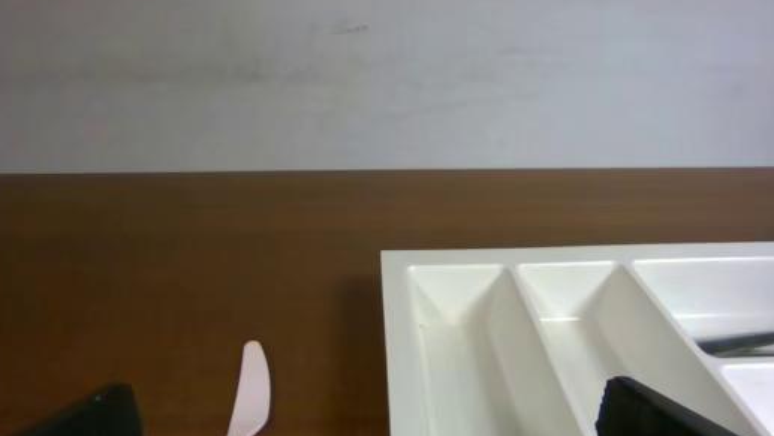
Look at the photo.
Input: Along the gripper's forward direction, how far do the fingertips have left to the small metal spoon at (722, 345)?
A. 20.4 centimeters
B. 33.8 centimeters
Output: A
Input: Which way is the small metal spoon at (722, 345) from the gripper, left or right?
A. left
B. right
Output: B
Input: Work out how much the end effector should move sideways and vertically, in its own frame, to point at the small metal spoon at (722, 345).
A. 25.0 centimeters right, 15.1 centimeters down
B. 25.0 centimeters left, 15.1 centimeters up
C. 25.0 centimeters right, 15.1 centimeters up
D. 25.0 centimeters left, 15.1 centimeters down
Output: A
